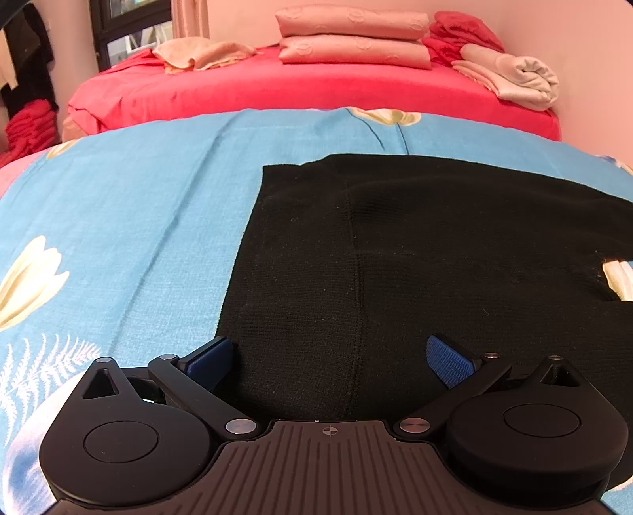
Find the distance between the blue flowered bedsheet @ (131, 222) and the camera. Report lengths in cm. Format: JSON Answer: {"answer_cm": 23.7}
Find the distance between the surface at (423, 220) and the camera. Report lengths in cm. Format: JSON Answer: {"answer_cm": 20.8}
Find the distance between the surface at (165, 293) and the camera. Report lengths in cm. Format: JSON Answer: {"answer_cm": 18.6}
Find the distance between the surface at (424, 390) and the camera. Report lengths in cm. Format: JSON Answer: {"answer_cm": 13.0}
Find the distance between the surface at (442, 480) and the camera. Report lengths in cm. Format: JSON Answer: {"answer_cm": 4.3}
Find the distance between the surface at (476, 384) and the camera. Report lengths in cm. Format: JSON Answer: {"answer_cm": 7.8}
